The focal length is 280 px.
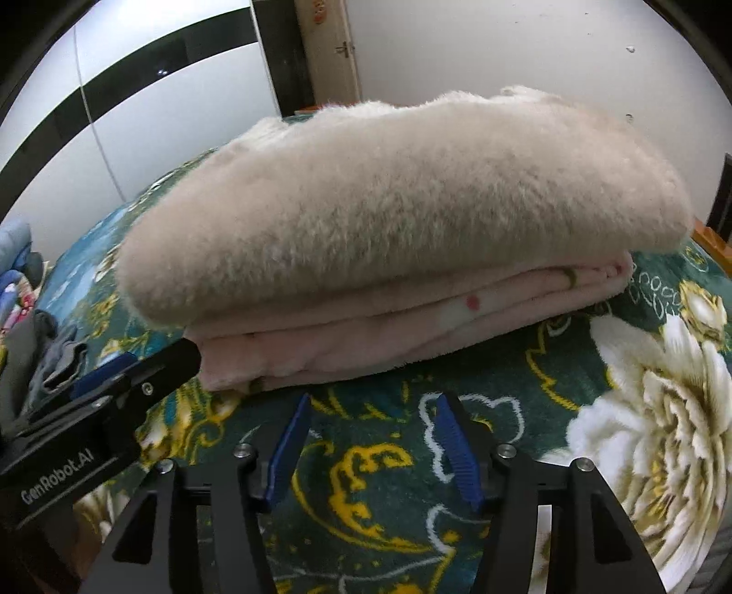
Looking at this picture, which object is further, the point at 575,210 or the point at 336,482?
the point at 336,482

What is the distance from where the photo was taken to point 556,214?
9.1 centimetres

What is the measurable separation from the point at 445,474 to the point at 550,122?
0.19 metres

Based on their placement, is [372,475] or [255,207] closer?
[255,207]

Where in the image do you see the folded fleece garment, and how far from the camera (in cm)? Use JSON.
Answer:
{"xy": [403, 220], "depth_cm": 9.0}

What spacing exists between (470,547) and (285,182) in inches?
6.67

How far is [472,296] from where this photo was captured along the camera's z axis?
0.436 feet

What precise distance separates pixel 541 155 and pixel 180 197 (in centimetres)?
17.0

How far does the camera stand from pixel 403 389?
14.6 cm

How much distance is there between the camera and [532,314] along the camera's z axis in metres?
0.14

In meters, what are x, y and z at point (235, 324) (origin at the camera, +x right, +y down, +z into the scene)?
(-0.066, 0.001, 0.126)

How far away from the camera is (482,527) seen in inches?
3.65

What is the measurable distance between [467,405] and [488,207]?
3.77 inches

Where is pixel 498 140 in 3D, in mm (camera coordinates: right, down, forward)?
(53, -75, 89)

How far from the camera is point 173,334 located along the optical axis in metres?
0.21

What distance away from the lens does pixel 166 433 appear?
145 millimetres

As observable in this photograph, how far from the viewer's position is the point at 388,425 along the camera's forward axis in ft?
0.44

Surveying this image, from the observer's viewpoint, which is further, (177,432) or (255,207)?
(177,432)
